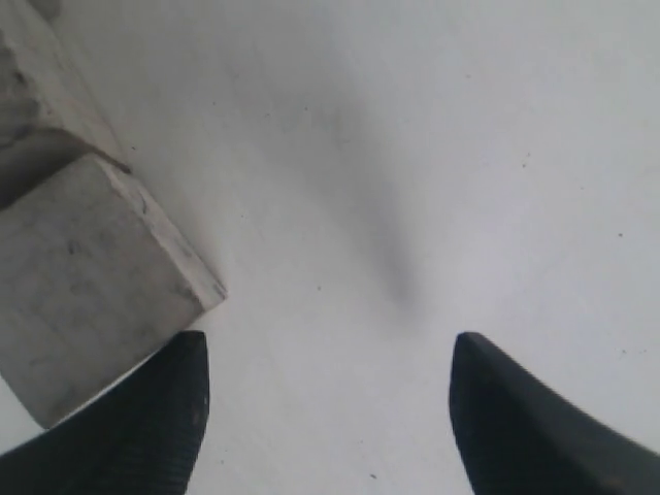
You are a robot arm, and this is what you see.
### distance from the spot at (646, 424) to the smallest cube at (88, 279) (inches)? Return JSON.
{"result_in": 6.0}

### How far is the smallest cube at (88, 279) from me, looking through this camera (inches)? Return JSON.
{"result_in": 3.7}

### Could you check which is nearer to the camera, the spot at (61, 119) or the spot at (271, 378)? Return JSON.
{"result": "spot at (61, 119)"}

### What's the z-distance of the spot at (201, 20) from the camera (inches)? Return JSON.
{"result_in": 5.7}

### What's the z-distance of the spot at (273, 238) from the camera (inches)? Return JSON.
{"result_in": 5.6}

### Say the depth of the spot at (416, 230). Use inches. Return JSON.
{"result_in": 5.7}

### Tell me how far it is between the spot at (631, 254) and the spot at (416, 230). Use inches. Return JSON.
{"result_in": 2.5}

